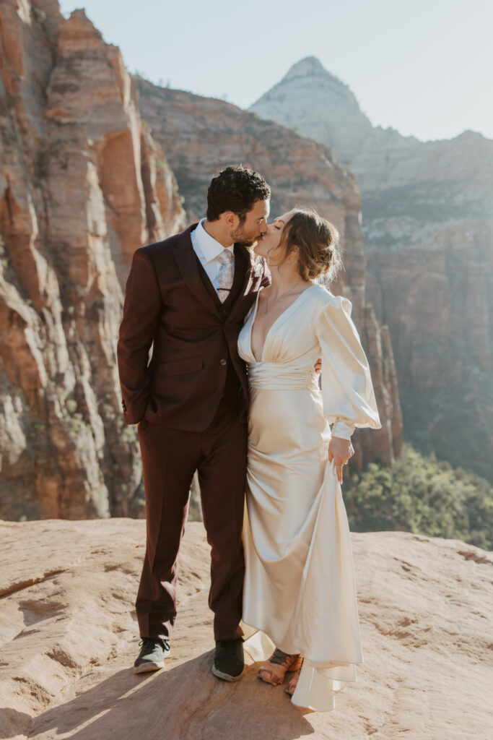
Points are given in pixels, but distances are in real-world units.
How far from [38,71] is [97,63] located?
5.36 ft

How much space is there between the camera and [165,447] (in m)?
2.75

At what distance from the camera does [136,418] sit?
2.77m

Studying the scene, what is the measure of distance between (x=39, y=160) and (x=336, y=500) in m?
14.9

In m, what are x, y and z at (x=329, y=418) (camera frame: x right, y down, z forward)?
(0.37, 0.22, 2.76)

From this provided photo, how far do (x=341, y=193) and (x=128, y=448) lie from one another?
2909cm

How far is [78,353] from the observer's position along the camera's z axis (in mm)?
15375

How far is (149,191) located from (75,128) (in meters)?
3.92

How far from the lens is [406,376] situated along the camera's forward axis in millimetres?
56281

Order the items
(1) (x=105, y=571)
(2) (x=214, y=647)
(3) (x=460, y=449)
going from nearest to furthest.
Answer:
(2) (x=214, y=647)
(1) (x=105, y=571)
(3) (x=460, y=449)

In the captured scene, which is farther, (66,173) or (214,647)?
(66,173)

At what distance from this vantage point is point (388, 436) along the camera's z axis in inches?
1421

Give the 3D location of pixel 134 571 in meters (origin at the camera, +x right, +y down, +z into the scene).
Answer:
(-0.71, 1.27, 3.87)

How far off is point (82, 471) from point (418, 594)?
11443 mm

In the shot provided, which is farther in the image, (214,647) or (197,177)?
(197,177)

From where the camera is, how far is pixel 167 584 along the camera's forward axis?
9.36 feet

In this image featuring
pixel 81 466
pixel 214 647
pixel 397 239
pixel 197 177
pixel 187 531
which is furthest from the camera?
pixel 397 239

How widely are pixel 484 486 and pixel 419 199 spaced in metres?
50.1

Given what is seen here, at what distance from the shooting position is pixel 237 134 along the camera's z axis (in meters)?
40.0

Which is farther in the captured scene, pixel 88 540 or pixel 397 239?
pixel 397 239

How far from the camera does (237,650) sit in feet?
8.86

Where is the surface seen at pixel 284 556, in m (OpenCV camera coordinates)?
(0.17, 0.81, 2.66)

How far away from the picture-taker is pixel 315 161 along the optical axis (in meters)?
39.7
